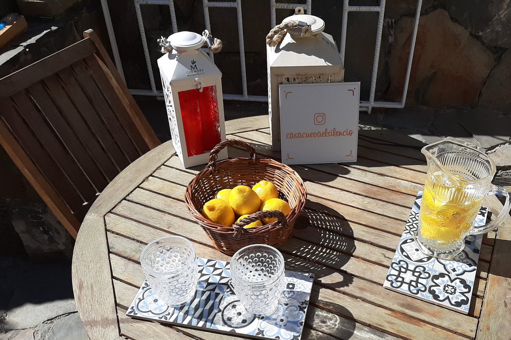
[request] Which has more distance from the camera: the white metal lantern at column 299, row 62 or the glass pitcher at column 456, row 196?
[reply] the white metal lantern
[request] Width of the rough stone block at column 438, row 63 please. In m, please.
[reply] roughly 0.302 m
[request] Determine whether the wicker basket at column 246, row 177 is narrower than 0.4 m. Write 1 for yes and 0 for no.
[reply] 1
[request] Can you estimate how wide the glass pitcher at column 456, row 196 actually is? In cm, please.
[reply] roughly 19.8 cm
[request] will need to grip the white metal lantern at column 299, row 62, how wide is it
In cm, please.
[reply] roughly 16.0 cm
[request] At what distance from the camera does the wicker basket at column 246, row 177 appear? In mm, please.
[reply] roughly 1219 mm
